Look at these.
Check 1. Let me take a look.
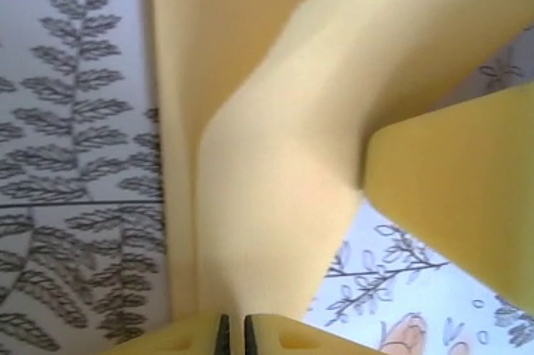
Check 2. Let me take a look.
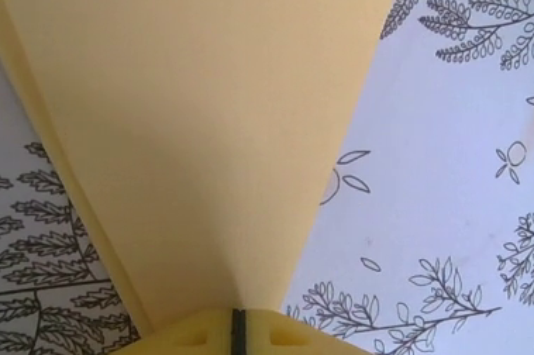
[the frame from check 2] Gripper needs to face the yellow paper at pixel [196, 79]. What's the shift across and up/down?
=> 0.7 cm left, 4.2 cm up
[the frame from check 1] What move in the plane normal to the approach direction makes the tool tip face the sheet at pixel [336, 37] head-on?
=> 1.7 cm right, 4.5 cm up
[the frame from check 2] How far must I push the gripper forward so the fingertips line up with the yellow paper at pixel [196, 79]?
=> 1.2 cm
